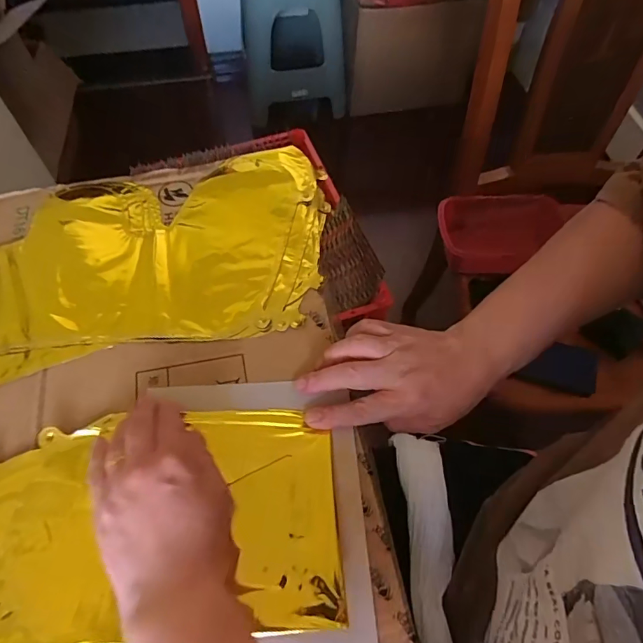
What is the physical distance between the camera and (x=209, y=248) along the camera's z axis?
0.433m

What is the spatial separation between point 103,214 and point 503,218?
73.7cm

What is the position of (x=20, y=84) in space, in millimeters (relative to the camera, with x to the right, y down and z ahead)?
(-1133, -889, 1616)

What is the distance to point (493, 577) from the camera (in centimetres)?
36.9

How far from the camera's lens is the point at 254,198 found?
467 millimetres

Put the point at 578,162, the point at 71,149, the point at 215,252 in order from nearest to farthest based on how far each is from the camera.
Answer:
the point at 215,252
the point at 578,162
the point at 71,149

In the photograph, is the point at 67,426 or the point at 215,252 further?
the point at 215,252

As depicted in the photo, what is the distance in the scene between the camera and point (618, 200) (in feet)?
1.175

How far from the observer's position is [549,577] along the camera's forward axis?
11.53 inches

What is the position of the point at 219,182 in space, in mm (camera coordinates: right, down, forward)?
(-112, -151, 478)

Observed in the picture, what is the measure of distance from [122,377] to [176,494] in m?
0.141

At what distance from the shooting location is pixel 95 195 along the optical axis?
47.4cm

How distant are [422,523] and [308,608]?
250 mm

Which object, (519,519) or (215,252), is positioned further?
(215,252)

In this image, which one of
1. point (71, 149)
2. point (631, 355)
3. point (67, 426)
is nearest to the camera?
point (67, 426)

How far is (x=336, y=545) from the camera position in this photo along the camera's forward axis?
0.308 m

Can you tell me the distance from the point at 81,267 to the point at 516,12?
903 mm

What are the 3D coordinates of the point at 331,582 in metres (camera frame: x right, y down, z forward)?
(0.006, 0.171, 0.293)

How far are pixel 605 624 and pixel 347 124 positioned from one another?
1961 mm

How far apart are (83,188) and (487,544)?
0.538 m

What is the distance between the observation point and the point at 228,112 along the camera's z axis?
171.6 cm

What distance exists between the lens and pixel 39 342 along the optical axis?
0.375m
